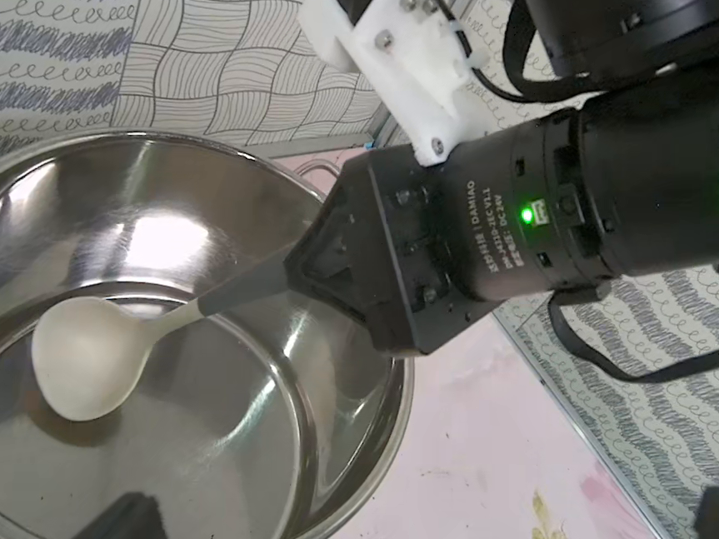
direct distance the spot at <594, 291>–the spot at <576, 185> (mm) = 38
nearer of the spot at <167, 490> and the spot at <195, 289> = spot at <167, 490>
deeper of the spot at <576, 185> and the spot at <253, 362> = spot at <253, 362>
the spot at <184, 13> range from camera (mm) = 513
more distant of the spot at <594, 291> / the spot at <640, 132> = spot at <594, 291>
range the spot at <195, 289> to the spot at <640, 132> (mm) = 429
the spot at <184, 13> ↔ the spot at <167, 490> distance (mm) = 371
